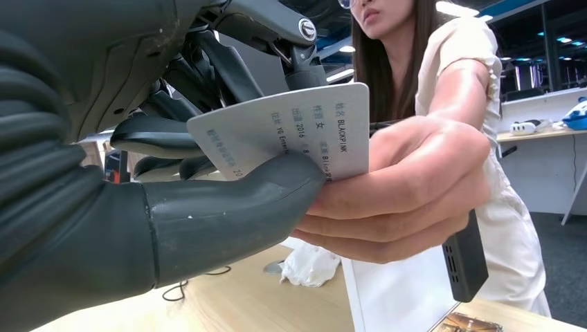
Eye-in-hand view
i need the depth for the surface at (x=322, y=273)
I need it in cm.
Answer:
Approximately 61.5 centimeters.
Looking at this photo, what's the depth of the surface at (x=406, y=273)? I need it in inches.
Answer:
Approximately 13.5 inches.
